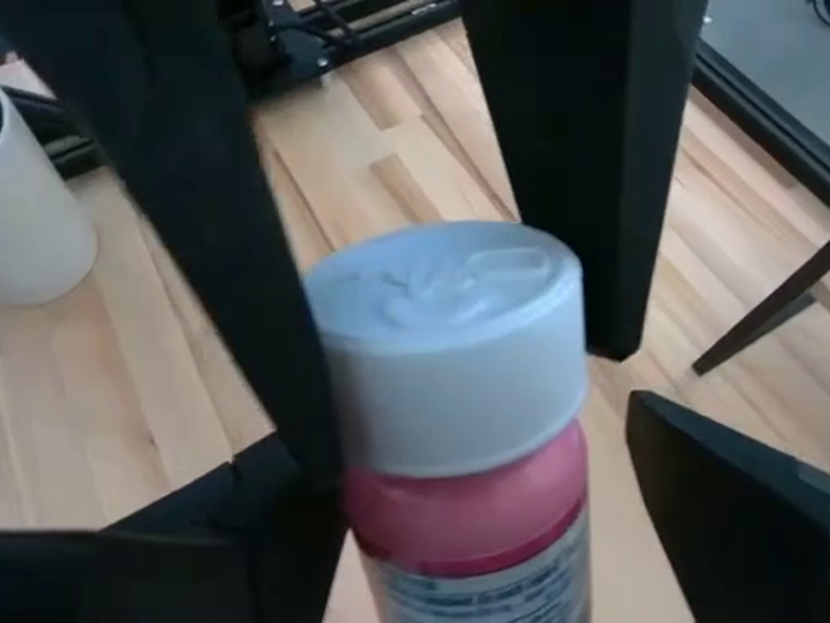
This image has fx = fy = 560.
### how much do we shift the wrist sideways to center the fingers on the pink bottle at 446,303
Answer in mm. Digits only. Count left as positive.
11

